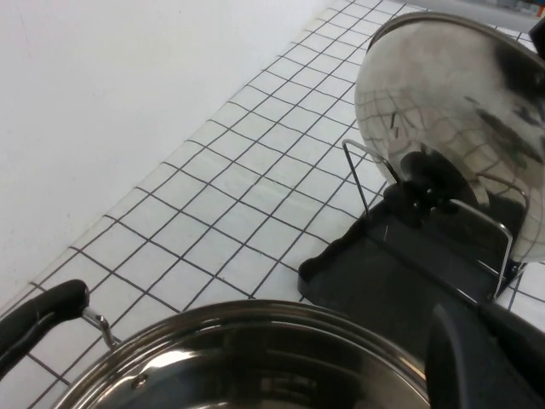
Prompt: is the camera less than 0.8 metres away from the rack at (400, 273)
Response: Yes.

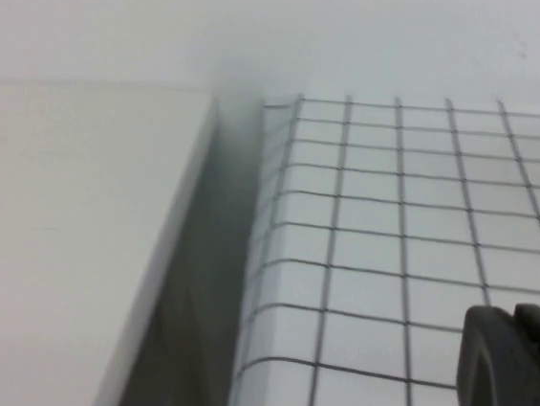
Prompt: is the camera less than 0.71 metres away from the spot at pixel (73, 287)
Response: Yes.

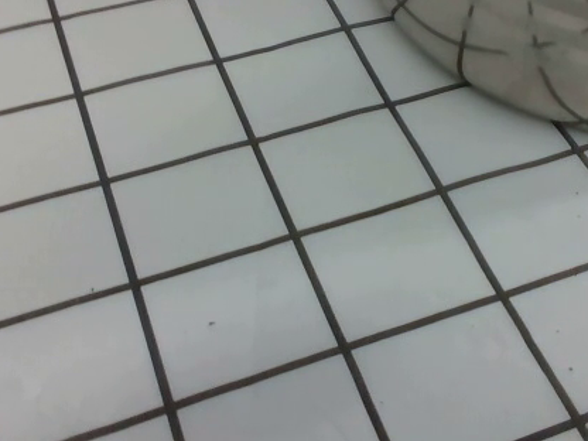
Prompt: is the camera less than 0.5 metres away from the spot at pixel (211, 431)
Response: Yes.

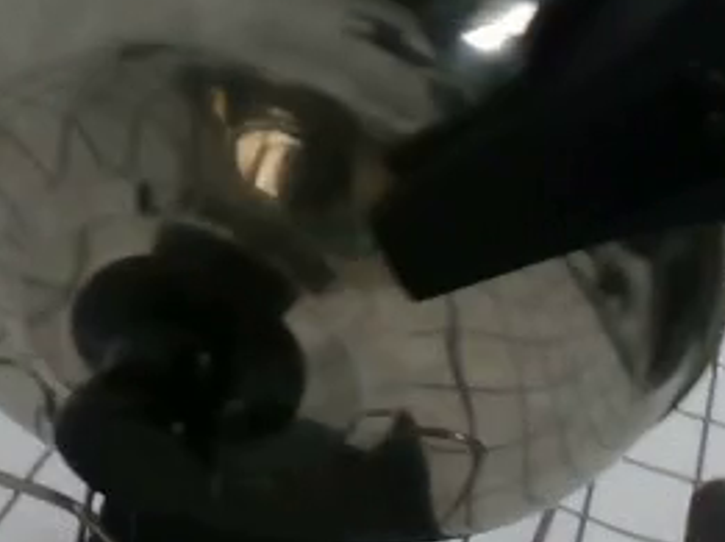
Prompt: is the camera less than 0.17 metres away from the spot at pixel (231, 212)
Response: No.

